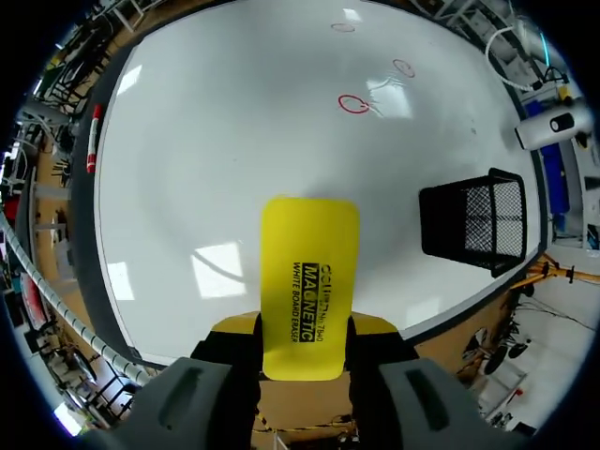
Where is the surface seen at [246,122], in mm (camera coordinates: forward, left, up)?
(168, 58, 106)

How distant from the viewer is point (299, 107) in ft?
0.56

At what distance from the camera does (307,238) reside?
0.314ft

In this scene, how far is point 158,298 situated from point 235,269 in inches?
4.28

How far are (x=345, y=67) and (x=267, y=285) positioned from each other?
0.24 meters

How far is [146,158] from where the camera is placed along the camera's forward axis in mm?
160

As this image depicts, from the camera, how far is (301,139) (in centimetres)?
17.2

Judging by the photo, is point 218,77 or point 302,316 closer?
point 302,316

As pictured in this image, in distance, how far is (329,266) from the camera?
0.10 m

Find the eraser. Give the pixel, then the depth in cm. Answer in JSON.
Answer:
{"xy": [309, 282], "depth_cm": 9.5}

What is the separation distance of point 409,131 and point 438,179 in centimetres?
6.4

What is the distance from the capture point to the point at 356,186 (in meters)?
0.18

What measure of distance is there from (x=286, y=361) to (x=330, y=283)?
53mm

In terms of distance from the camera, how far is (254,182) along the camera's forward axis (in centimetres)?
17.1

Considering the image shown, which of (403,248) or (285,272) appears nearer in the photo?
(285,272)

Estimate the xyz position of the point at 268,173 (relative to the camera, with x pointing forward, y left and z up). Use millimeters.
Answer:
(172, 33, 50)

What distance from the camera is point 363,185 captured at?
0.584 ft
